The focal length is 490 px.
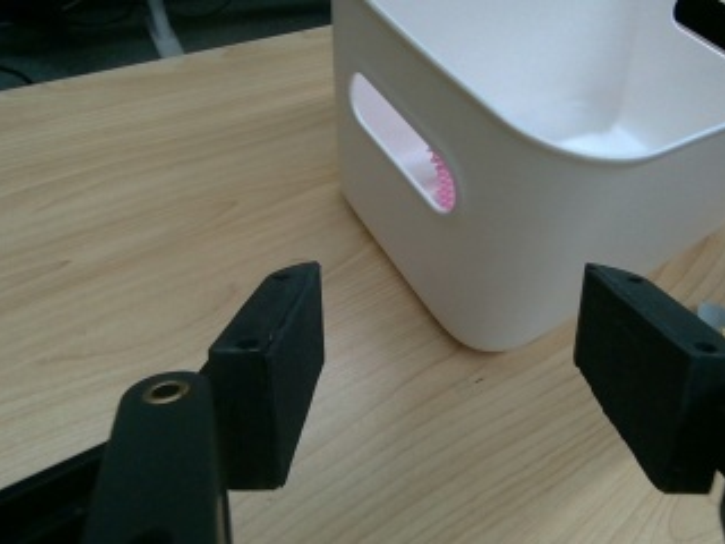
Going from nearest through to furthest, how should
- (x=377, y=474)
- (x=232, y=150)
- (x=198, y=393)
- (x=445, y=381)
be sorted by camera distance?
(x=198, y=393) < (x=377, y=474) < (x=445, y=381) < (x=232, y=150)

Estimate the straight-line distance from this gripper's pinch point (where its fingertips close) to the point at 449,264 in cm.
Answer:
11.4

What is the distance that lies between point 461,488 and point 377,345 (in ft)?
0.271

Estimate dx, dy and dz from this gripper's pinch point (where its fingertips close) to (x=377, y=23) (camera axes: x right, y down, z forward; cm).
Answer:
(-1.3, -10.3, 7.7)

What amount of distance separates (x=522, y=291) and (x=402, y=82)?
9.9 centimetres

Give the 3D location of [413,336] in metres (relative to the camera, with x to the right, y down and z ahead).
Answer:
(0.029, 0.036, 0.271)

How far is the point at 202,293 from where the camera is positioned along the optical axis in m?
0.279

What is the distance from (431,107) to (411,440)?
0.506 ft

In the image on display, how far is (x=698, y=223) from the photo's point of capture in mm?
256

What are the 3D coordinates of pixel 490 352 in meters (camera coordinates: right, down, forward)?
(0.071, 0.045, 0.268)

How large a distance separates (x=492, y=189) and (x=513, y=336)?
0.334 feet

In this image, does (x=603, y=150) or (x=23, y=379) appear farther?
(x=603, y=150)

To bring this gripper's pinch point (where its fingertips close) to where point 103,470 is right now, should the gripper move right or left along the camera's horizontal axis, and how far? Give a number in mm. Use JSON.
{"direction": "left", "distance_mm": 48}

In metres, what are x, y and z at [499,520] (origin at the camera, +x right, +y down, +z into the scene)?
(0.062, 0.113, 0.218)

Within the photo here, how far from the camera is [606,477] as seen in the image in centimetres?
23.0

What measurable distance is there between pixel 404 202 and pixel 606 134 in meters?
0.238

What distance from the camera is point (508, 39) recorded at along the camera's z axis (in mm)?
329

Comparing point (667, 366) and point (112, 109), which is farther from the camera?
point (112, 109)

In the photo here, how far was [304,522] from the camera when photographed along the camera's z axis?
8.49 inches

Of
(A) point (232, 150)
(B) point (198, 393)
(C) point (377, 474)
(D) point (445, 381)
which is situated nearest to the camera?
(B) point (198, 393)

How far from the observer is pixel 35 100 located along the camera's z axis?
36.9 centimetres

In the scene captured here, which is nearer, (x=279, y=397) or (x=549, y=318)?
(x=279, y=397)

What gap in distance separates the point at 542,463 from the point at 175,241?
237 mm

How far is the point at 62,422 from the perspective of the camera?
0.235 metres

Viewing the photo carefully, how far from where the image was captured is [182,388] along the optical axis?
0.070 metres

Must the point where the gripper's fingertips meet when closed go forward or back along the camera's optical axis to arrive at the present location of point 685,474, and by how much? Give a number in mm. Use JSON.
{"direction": "back", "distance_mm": 42}

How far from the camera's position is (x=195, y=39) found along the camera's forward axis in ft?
5.468
